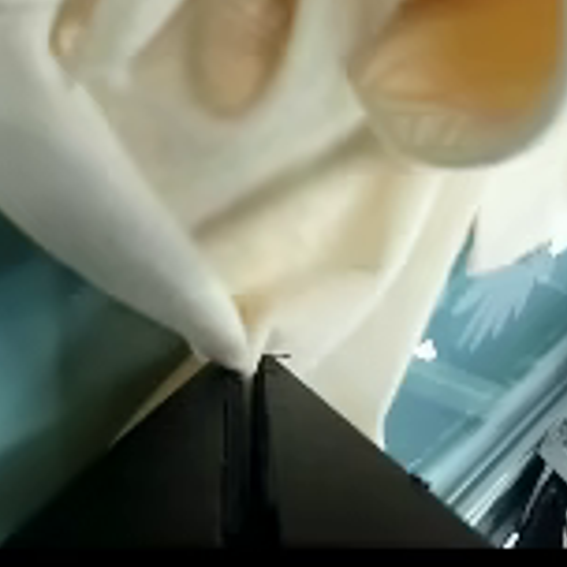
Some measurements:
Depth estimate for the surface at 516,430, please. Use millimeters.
508 millimeters or so.
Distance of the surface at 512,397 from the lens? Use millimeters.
462 millimeters or so.
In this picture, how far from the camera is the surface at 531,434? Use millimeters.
It's about 530 millimeters away.
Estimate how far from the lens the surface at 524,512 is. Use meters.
The surface at 524,512 sits about 0.616 meters away.
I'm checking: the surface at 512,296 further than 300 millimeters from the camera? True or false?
True.
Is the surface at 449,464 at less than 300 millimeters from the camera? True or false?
False.
